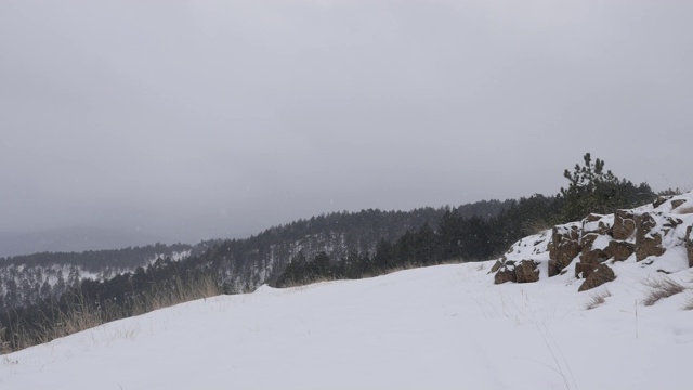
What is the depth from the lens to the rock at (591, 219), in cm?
619.1
